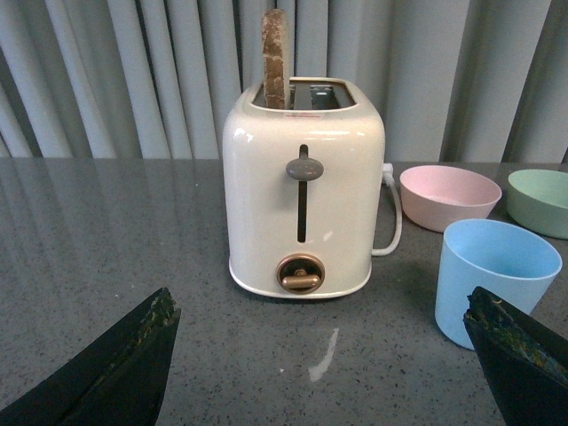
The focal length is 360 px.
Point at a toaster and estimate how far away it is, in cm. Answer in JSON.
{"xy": [303, 164], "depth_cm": 22.5}
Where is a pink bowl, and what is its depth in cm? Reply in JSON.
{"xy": [464, 190], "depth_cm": 46.3}
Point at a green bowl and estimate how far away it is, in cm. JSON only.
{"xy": [541, 186], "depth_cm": 47.0}
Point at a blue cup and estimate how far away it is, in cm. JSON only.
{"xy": [492, 255], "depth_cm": 28.8}
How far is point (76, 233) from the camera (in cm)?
41.1
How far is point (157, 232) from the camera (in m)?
0.414
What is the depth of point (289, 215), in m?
0.260
